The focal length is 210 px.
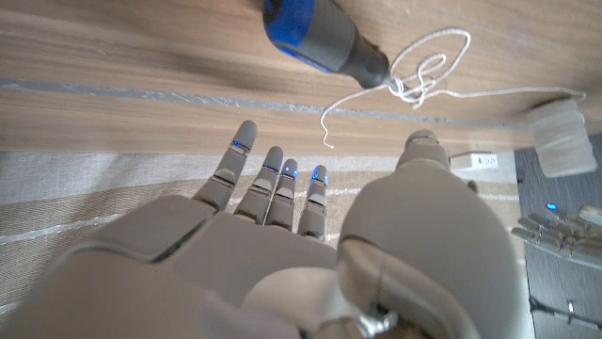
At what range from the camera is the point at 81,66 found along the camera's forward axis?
16.6cm

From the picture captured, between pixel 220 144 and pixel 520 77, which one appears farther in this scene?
pixel 220 144

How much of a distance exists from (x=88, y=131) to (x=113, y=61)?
0.629 feet

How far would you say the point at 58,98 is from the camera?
207 mm

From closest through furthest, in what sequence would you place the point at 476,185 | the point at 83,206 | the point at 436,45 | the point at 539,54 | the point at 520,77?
the point at 436,45 < the point at 539,54 < the point at 520,77 < the point at 83,206 < the point at 476,185

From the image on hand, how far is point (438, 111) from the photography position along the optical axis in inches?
12.31

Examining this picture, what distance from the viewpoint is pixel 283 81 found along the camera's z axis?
0.20m

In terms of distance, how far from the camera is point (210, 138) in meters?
0.35

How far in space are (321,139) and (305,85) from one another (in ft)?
0.65

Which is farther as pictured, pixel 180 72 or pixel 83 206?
pixel 83 206

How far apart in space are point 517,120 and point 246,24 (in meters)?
0.50

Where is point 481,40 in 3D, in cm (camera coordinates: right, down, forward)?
(14.9, -10.0, 16.9)

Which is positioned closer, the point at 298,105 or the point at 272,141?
the point at 298,105

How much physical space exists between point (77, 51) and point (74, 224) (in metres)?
0.36

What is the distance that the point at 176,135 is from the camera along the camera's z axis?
326mm

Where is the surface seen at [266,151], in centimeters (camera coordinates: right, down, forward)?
(-6.7, -4.8, 45.6)

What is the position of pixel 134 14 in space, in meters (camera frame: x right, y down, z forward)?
(-0.098, -0.090, 0.126)

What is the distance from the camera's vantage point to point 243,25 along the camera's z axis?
140 mm

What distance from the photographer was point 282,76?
0.648ft

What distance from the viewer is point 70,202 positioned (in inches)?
14.61

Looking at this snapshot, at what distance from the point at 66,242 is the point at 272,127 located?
0.40m

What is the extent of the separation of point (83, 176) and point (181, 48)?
0.39 metres

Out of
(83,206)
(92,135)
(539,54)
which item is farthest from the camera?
(83,206)
